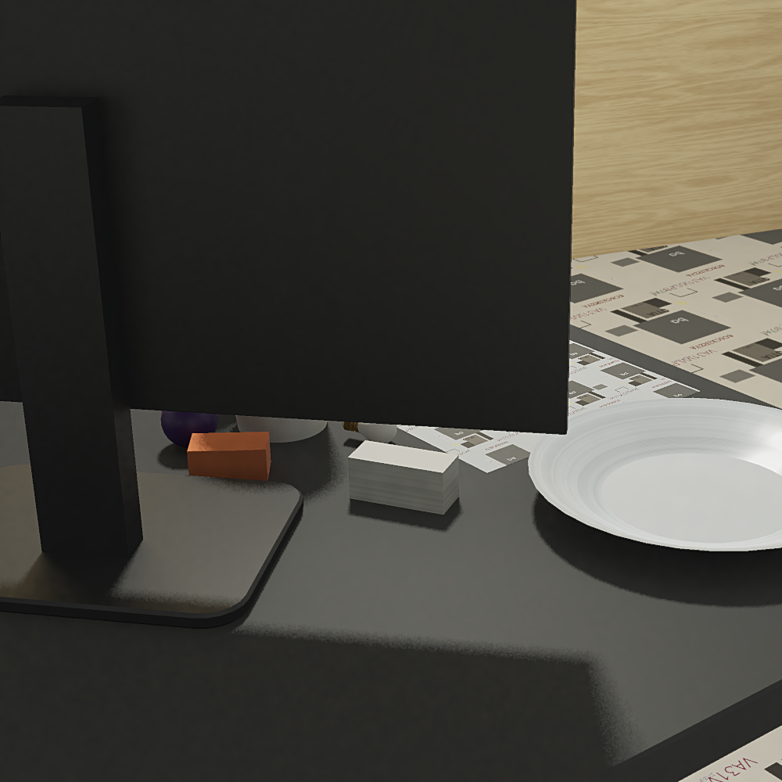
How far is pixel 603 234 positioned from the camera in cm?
382.1

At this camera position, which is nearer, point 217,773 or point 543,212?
point 217,773

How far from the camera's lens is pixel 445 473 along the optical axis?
978 mm

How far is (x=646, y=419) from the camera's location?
3.508 feet

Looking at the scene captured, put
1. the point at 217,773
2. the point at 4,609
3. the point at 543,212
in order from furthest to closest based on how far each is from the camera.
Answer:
the point at 4,609 > the point at 543,212 > the point at 217,773

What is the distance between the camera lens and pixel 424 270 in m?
0.841

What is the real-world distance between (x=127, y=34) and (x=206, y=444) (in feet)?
1.015

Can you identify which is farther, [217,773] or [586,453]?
[586,453]

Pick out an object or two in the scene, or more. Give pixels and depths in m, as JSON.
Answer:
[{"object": "block", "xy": [403, 477], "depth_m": 0.986}]

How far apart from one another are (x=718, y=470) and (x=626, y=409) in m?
0.082

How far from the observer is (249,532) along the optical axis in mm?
949

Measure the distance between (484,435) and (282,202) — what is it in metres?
0.310

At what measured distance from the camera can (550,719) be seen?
2.559 ft

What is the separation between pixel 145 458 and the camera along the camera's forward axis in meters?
1.073

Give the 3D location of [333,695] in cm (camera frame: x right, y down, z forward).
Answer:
(-3.0, 15.7, 80.4)

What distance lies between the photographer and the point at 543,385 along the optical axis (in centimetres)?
85.4

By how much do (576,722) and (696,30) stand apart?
10.389 feet

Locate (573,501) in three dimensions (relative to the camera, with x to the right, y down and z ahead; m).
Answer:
(0.113, 0.069, 0.966)
